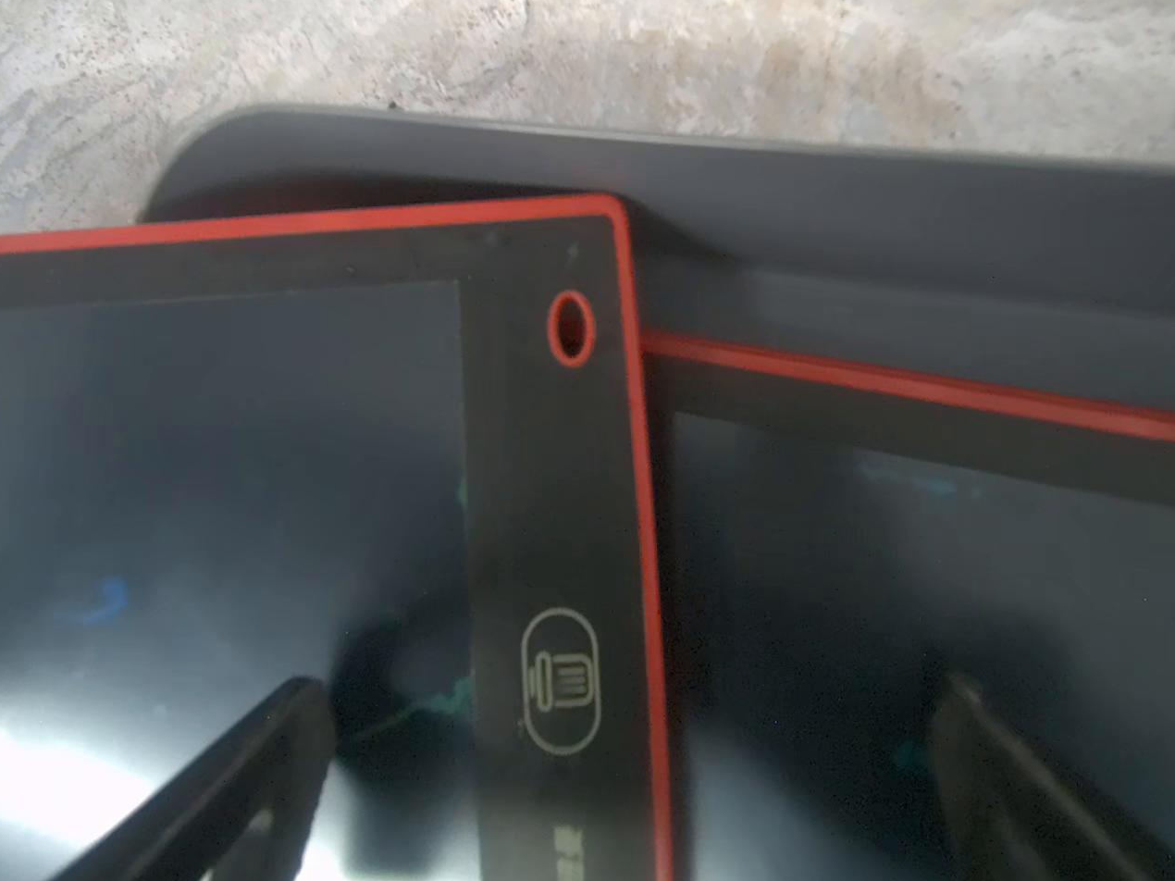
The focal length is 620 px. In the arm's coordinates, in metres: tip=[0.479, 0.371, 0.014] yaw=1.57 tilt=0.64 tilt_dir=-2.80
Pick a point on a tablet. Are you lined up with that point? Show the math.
Tablet: pixel (172, 464)
Where the gripper would land if lowered vertically: (639, 712)
Gap right in the picture ≈ -0.075 m
Gap up in the picture ≈ 0.034 m
Picture right, in the arm's axes = (cos(yaw), sin(yaw)) = (cos(1.57), sin(1.57)) = (0.001, 1.000)
Picture up, in the arm's axes = (-sin(yaw), cos(yaw)) = (-1.000, 0.001)
Move = gap right × picture right + gap up × picture up = -0.075 × (0.001, 1.000) + 0.034 × (-1.000, 0.001) = (-0.034, -0.075) m
Goal = tip + move = (0.479, 0.371) + (-0.034, -0.075) = (0.445, 0.296) m
Distance to move = √((-0.034)² + (-0.075)²) = 0.082 m
Lined up (within 0.02 m)? 0.082 ≥ 0.02, so no
